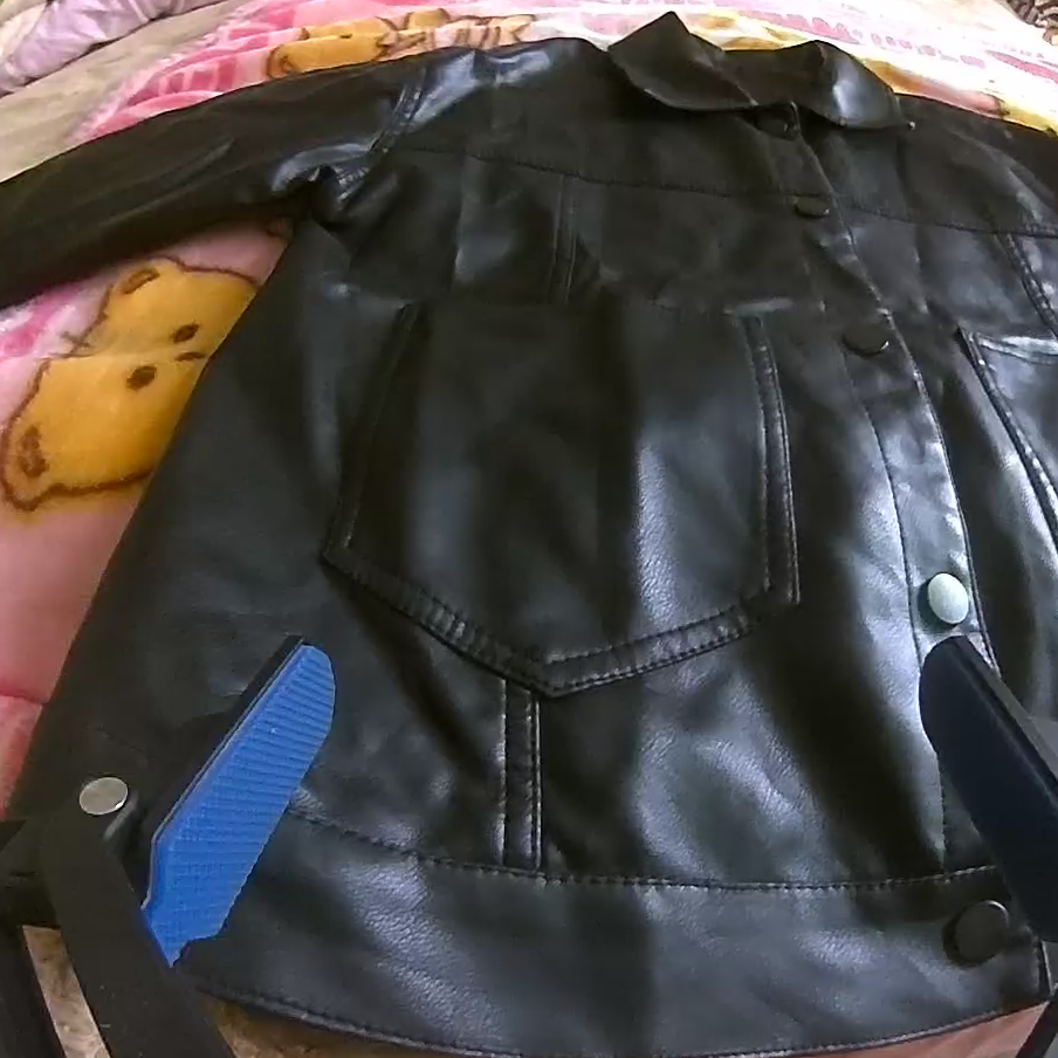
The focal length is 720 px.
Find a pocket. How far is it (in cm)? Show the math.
Position in the image: (567, 488)
Opposite edges: (340, 501), (790, 494)
Size in the image = √((790 − 340)² + (501 − 494)²) = 450 px
Real size ≈ 13.0 cm
Distance = focal length × real size ÷ size in the image = 720 × 13.0 ÷ 450 = 20.8 cm
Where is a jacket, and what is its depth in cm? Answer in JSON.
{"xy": [652, 387], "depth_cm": 23.0}
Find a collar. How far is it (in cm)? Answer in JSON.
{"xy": [665, 60], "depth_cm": 40.9}
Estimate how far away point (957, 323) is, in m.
0.290
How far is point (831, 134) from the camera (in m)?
0.396
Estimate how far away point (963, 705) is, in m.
0.093
